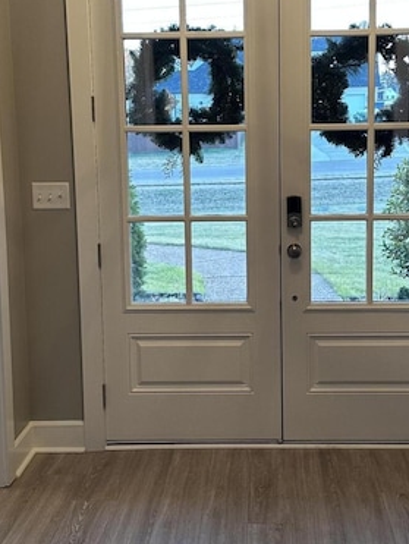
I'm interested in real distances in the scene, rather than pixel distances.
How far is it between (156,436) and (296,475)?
2.25ft

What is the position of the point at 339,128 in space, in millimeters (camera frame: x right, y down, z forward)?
(571, -609, 3288)

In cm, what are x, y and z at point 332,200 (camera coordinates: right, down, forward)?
(55, -31, 336)

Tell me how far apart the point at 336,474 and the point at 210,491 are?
54cm

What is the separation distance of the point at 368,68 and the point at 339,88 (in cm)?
15

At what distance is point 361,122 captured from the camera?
10.8 feet

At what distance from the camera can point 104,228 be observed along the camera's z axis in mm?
3459

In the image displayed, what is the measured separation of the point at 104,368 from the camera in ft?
11.7

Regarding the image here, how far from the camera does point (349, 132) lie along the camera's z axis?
3.30 m

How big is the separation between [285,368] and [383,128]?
113 centimetres

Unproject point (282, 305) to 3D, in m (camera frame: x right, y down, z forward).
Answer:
(0.34, 0.15, 3.45)

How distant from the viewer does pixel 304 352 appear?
349 centimetres

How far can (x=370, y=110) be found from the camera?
129 inches

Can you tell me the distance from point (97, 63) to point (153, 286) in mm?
989

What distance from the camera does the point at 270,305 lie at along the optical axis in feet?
11.4

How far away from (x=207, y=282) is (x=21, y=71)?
1.20m

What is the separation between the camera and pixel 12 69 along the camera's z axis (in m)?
3.36

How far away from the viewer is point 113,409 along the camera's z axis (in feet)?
11.8
